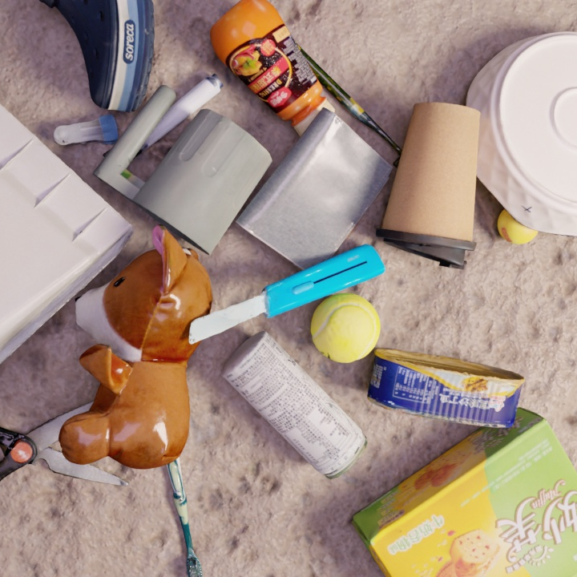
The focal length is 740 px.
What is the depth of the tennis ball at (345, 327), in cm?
68.8
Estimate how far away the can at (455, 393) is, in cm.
70.5
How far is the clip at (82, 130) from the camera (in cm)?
66.4
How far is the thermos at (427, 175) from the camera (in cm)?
67.7
